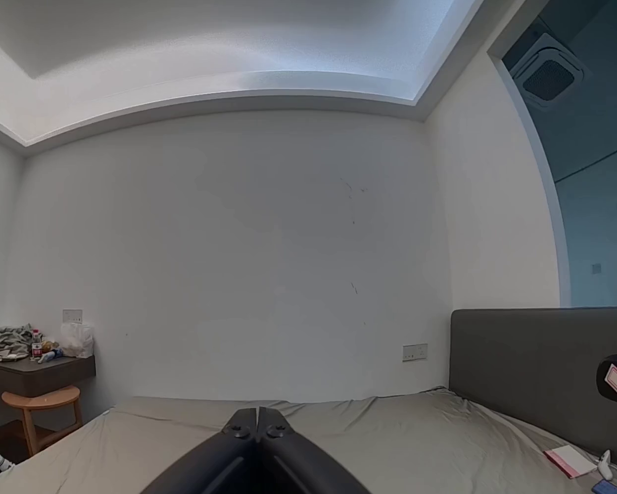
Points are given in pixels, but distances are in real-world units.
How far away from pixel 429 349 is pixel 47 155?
3.244 meters

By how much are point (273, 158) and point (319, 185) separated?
0.341 m

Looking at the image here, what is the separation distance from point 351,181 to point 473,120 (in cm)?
87.1

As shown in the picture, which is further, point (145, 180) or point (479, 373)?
point (145, 180)

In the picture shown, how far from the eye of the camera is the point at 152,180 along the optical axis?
1.623 metres

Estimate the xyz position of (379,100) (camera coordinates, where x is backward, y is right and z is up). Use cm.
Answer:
(-180.7, 52.4, 103.0)

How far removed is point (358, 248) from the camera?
5.505 ft

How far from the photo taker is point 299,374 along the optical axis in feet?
4.818

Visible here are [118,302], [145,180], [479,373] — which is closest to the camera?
[479,373]

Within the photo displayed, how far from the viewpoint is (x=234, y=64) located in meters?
1.781

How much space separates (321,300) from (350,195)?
0.673 metres

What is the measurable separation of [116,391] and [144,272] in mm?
792

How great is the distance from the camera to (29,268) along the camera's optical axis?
1366 mm

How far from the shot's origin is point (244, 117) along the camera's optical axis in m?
1.810

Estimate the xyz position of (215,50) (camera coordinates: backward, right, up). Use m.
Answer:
(-1.666, -0.580, 1.448)

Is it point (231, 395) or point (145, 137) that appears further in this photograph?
point (145, 137)

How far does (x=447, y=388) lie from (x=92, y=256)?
247.3 centimetres

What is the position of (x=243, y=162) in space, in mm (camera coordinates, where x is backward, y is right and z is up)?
(-1718, -393, 547)

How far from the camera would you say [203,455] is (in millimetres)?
63

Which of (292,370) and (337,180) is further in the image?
(337,180)

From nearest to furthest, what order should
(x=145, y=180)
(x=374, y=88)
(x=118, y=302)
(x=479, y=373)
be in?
(x=479, y=373), (x=118, y=302), (x=145, y=180), (x=374, y=88)

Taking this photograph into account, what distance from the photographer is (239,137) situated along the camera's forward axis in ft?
5.776

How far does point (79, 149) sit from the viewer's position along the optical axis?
163.0cm
